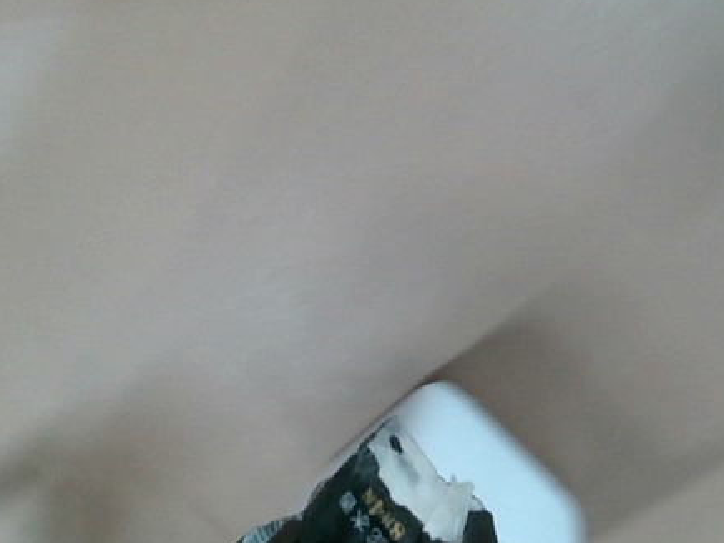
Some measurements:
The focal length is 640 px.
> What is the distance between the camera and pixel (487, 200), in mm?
376 millimeters
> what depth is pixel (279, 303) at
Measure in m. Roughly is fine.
0.44 meters
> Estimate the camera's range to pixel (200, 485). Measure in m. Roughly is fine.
0.50 meters
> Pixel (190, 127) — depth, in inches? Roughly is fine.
16 inches
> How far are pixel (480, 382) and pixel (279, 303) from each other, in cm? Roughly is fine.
14 centimeters
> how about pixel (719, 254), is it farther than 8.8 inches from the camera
yes
